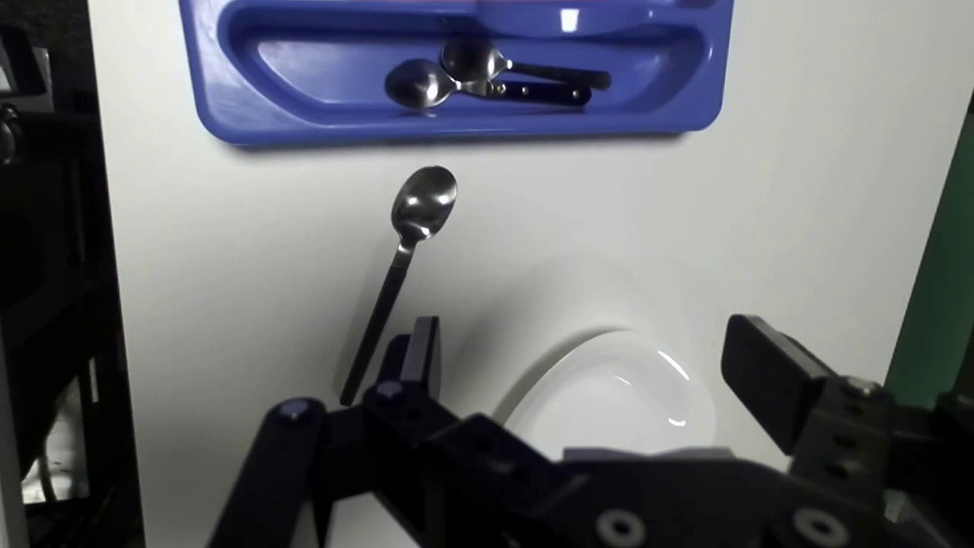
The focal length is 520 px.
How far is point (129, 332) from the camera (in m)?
0.334
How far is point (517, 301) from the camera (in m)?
0.426
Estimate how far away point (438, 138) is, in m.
0.370
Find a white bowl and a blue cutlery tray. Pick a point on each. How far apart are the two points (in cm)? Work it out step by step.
White bowl: at (617, 403), depth ≈ 48.9 cm
Blue cutlery tray: at (303, 131), depth ≈ 29.6 cm
Difference across the image ≈ 30.6 cm
Depth difference = 48.9 − 29.6 = 19.3 cm
Distance = √(difference across the image² + depth difference²) = √(30.6² + 19.3²) = 36.2 cm
